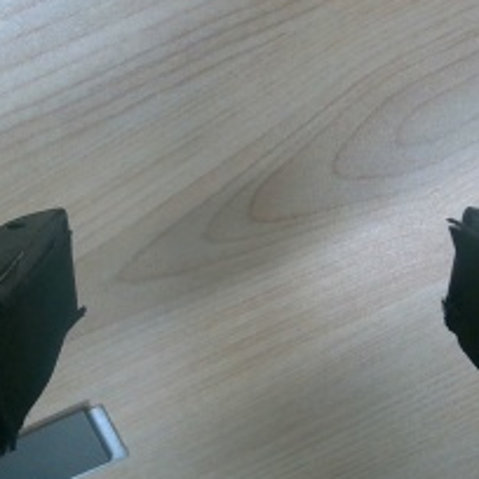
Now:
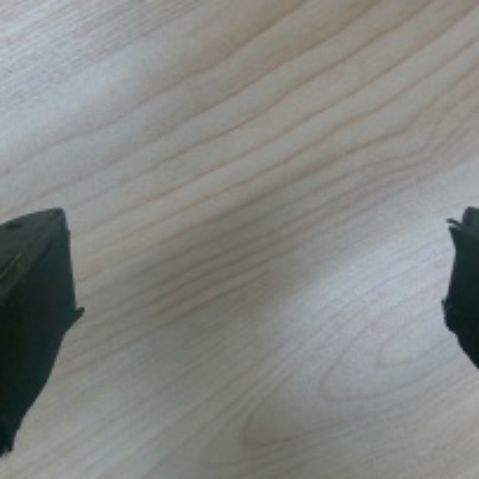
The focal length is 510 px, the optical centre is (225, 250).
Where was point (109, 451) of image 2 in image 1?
[110, 219]
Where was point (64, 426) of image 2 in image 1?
[65, 190]
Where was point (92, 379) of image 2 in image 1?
[95, 142]
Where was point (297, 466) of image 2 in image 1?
[303, 245]
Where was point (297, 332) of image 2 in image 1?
[311, 102]
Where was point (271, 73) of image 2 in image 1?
out of view
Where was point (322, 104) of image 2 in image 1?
out of view
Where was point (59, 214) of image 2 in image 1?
on the gripper
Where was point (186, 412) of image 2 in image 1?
[191, 182]
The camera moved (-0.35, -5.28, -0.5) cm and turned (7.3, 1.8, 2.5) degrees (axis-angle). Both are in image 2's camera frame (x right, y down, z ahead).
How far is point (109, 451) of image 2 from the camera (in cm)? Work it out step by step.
Match in image 1: (110, 219)
Lens distortion: small
With the camera's turn undone = (110, 219) rotated by (-7.3, -1.8, -2.5) degrees = (93, 290)
Disparity in y = 290 − 451 = -161 px
Pixels from centre = 290 − 250 = 40 px
Depth = (focal length × move down − pixels from centre × move ahead) ÷ disparity = (510 × (-5.28) − 40 × (-0.5)) ÷ (-161) = (-2692.8 − (-20)) ÷ (-161) = -2672.8 ÷ (-161) = 16.6 cm
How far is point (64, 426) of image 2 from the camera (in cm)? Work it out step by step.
Match in image 1: (65, 190)
Lens distortion: small
With the camera's turn undone = (65, 190) rotated by (-7.3, -1.8, -2.5) degrees = (47, 262)
Disparity in y = 262 − 426 = -164 px
Pixels from centre = 262 − 250 = 12 px
Depth = (focal length × move down − pixels from centre × move ahead) ÷ disparity = (510 × (-5.28) − 12 × (-0.5)) ÷ (-164) = (-2692.8 − (-6)) ÷ (-164) = -2686.8 ÷ (-164) = 16.4 cm
